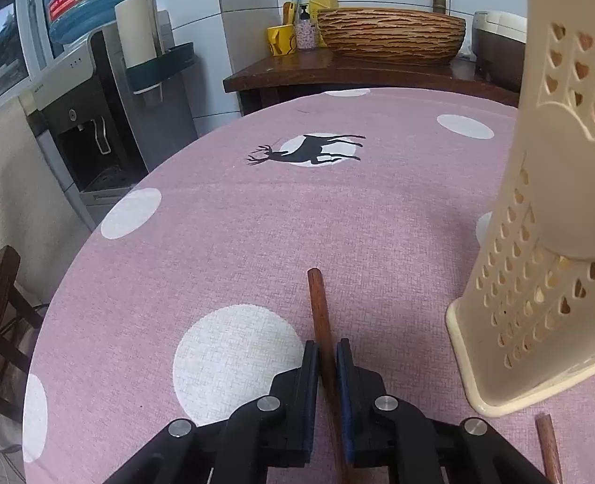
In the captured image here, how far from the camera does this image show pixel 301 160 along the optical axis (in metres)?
0.249

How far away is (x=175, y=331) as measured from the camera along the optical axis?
0.145m

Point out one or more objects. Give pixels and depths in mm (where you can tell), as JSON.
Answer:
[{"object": "chopstick", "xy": [320, 308], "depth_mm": 139}, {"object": "pink-clothed bench", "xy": [374, 205], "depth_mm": 193}, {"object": "cream holder", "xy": [575, 223]}]

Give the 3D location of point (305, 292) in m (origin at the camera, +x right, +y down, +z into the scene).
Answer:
(0.004, 0.026, 0.151)

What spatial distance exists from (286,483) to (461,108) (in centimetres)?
43.7

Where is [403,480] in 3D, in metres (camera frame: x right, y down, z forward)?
(0.022, 0.051, 0.043)

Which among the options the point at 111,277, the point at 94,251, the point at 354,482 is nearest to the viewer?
the point at 354,482

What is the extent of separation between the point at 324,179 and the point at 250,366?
15.0 centimetres

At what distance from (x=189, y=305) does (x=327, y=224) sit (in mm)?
99

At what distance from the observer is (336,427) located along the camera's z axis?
0.100 metres

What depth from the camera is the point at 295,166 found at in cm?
24.3

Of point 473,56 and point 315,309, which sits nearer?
point 315,309

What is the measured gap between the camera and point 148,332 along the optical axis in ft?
0.483

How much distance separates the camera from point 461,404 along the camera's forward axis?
0.313 ft

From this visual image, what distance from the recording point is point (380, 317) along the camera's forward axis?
0.133 metres

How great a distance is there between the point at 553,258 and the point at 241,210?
192 mm

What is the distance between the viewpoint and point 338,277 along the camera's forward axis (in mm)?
155

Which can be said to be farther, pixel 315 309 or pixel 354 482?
pixel 315 309
